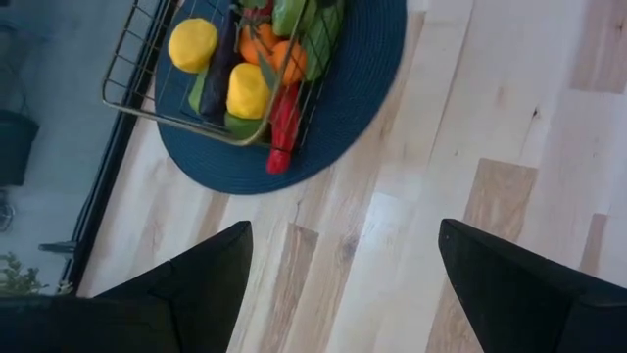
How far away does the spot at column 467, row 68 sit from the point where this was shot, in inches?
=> around 12.3 inches
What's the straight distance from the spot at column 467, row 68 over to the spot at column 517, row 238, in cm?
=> around 16.9 centimeters
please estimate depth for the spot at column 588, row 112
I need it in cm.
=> around 26.7 centimeters
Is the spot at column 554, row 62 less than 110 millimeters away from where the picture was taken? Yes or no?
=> no
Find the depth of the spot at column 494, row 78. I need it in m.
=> around 0.302 meters
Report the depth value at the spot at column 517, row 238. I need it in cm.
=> around 27.1 centimeters
